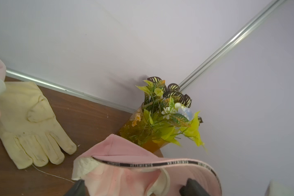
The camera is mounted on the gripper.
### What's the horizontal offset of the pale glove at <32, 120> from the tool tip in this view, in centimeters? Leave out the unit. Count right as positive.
-25.4

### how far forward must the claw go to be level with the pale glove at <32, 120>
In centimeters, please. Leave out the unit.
23.1

